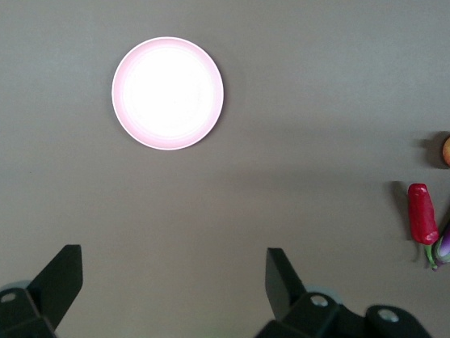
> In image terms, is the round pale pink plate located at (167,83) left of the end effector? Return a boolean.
true
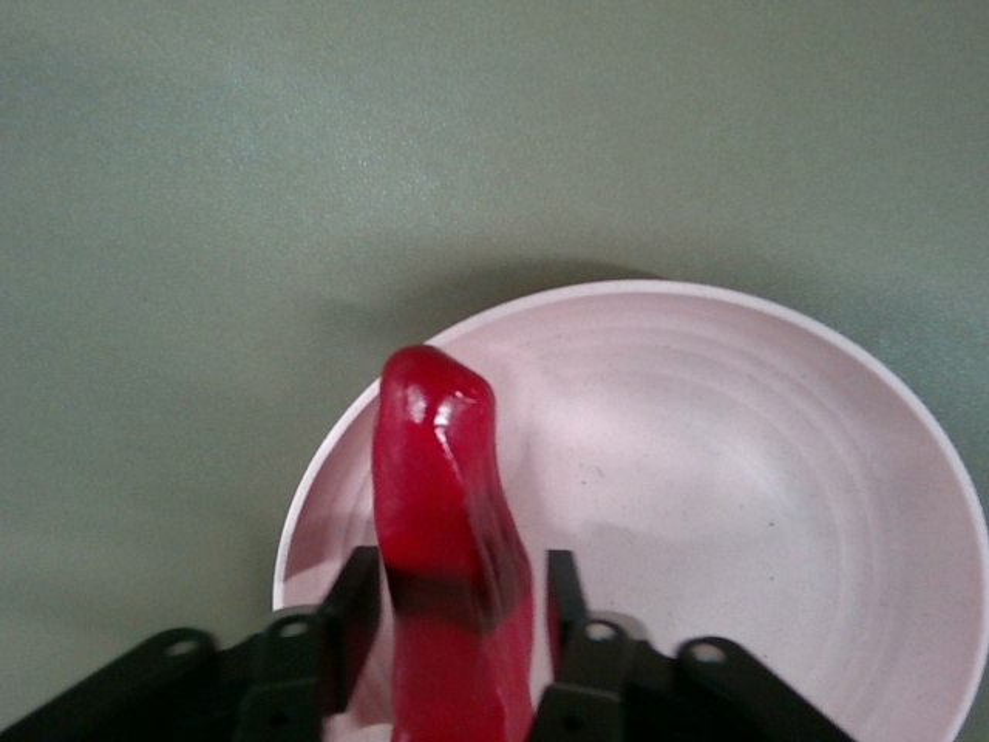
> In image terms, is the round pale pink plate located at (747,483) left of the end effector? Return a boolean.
false
